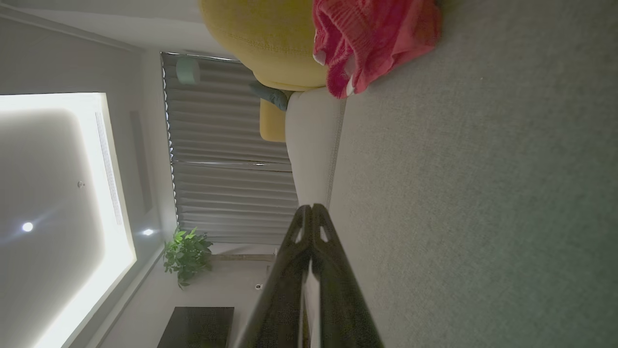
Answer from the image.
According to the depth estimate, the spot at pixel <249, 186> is 405.3cm from the camera.
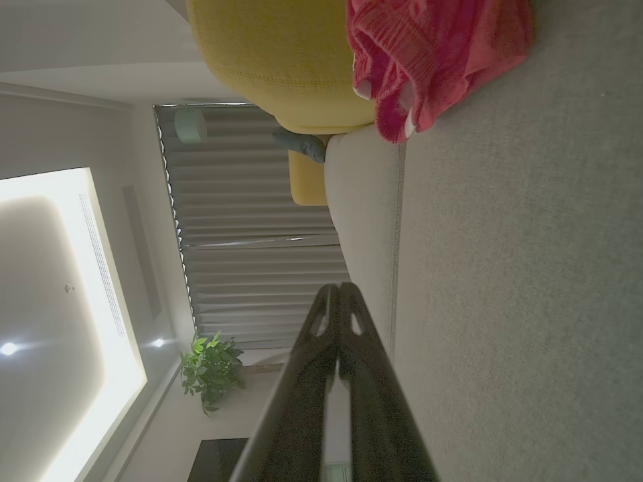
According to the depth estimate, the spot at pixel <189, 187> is 385.0cm from the camera.
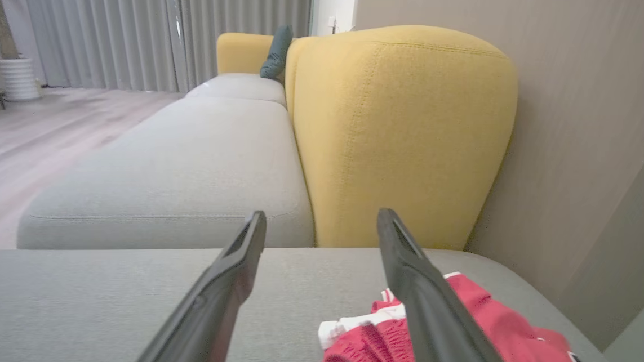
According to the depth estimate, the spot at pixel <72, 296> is 27.5cm from the camera.
